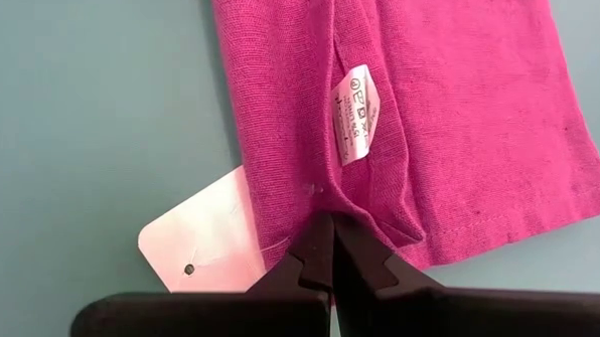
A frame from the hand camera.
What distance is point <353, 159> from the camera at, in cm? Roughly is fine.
12 centimeters
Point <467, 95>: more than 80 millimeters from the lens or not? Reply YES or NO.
YES
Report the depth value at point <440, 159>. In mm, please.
135 millimeters
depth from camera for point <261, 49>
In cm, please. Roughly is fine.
12 centimeters
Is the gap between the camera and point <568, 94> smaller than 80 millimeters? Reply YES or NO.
NO
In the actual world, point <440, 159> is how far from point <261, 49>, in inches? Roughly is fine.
3 inches
